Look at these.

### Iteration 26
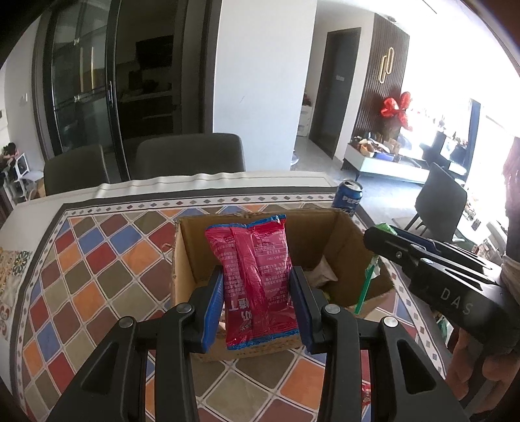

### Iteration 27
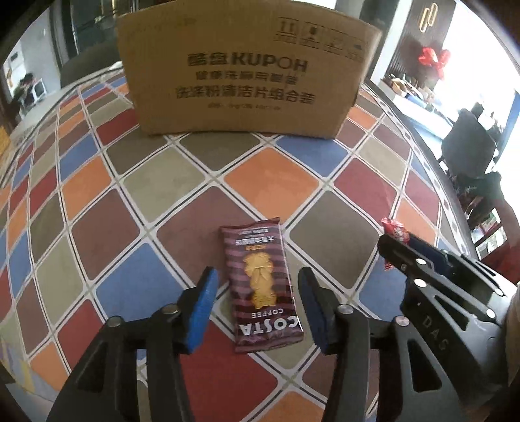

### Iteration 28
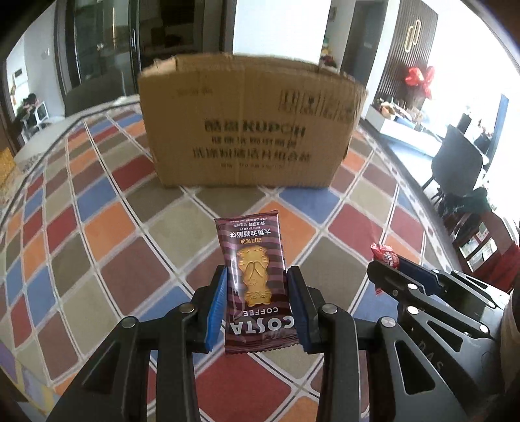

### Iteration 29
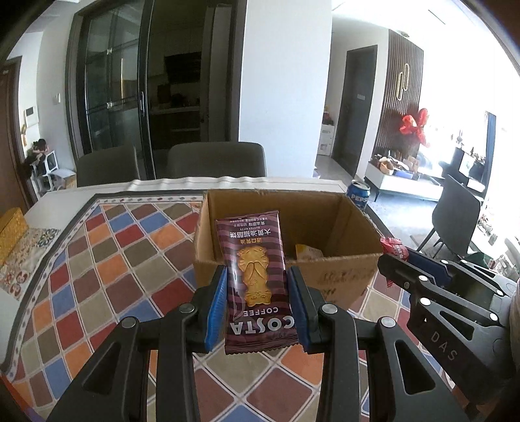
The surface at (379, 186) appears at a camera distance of 7 feet.
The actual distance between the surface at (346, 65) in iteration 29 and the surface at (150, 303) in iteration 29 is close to 12 feet.
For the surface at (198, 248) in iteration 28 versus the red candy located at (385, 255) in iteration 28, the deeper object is the surface at (198, 248) in iteration 28.
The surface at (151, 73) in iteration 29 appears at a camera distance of 8 feet.
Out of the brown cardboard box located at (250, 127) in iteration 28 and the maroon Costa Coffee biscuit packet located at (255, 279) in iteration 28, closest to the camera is the maroon Costa Coffee biscuit packet.
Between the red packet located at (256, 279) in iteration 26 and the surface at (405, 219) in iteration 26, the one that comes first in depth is the red packet located at (256, 279) in iteration 26.
